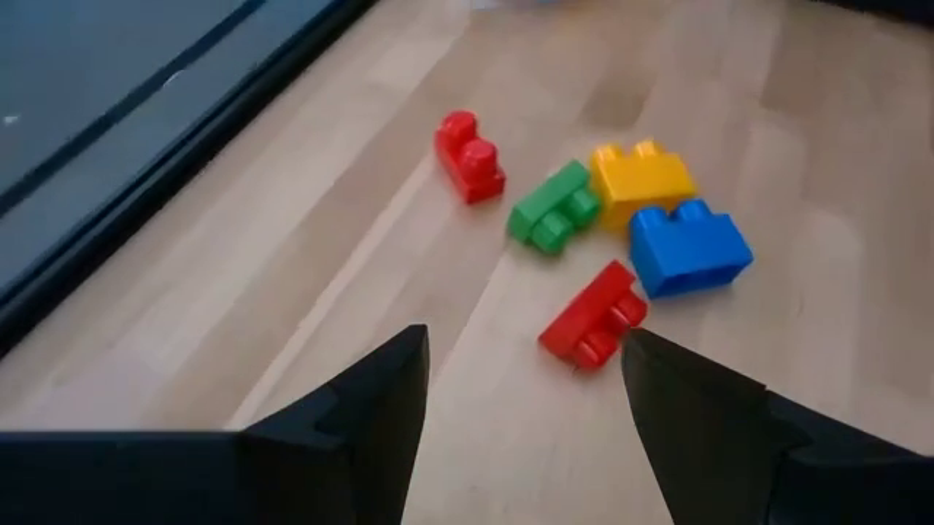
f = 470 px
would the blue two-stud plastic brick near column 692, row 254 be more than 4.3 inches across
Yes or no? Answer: no
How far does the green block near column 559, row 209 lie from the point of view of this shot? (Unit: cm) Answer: Approximately 32.6 centimeters.
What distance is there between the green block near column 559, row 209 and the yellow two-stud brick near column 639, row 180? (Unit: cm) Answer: I'd say 6.2 centimeters.
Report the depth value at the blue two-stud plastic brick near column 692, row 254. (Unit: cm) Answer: Approximately 30.2 centimeters.
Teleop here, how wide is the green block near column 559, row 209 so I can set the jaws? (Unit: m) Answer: My estimate is 0.038 meters.
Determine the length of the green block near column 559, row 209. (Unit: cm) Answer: Roughly 6.3 centimeters.
